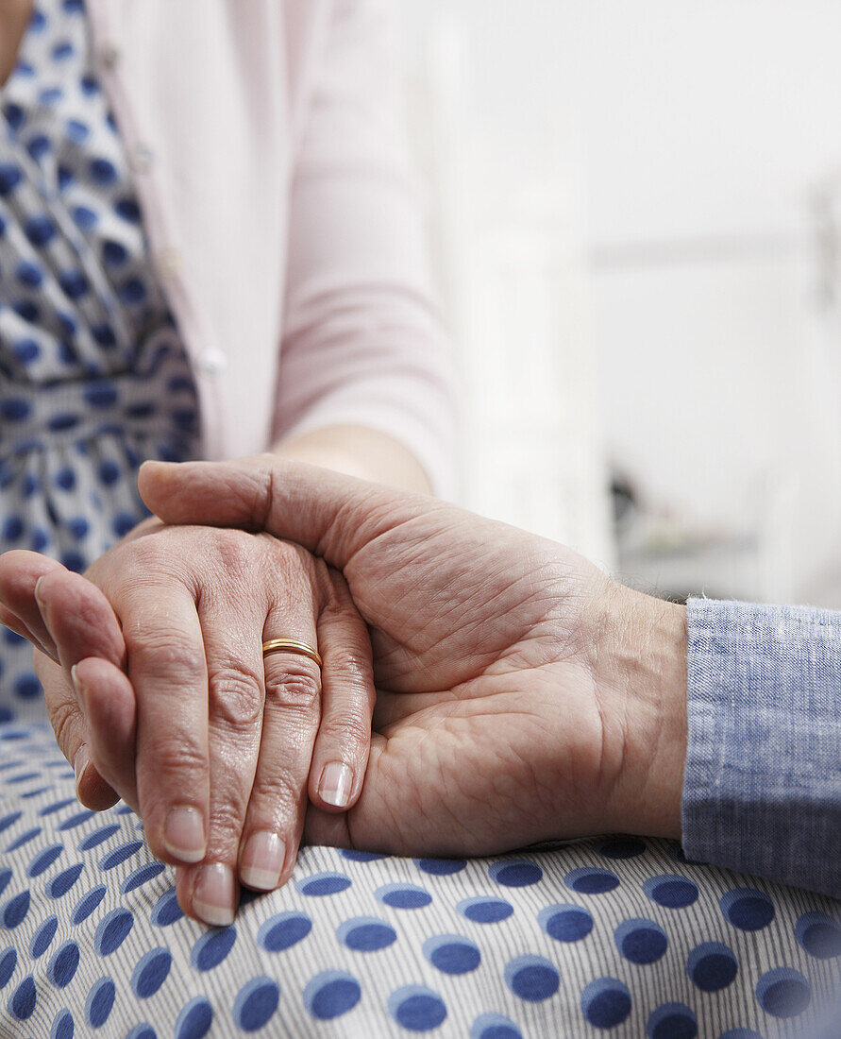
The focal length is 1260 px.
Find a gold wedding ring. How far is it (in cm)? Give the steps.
Location: (292, 648)
Edge pixels: (262, 643), (320, 656)
Apparent size = sqrt((320 - 262)^2 + (656 - 643)^2) = 59 px
Physical size: about 1.9 cm
Distance = focal length * physical size / apparent size = 1260 * 1.9 / 59 = 40.6 cm
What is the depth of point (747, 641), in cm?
38.0
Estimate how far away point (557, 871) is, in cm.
36.5
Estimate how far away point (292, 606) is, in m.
0.424
